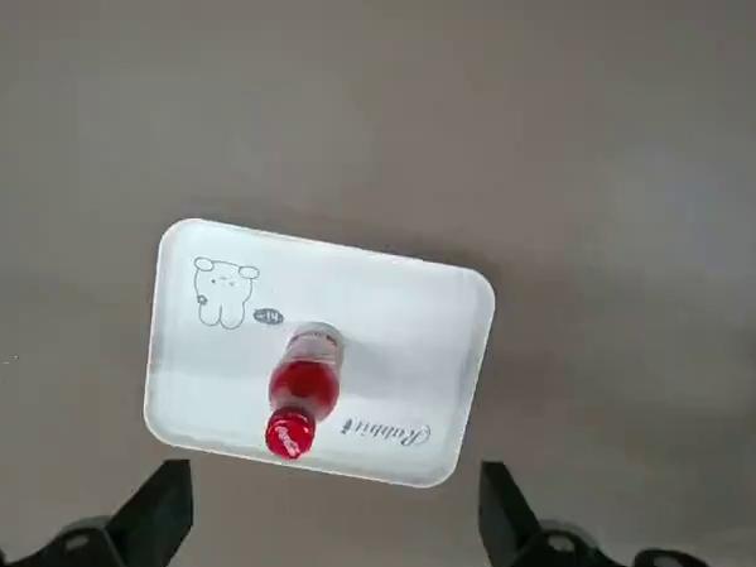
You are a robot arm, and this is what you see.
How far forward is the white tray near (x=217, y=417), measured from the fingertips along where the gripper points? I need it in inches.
Along where the gripper points, the separation between its tips and the white tray near (x=217, y=417) is 12.3 inches.

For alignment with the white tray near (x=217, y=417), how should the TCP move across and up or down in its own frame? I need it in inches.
In the gripper's frame, pointing the fingers straight at the white tray near (x=217, y=417) calls for a shift of 5.6 inches to the left and 3.8 inches down.

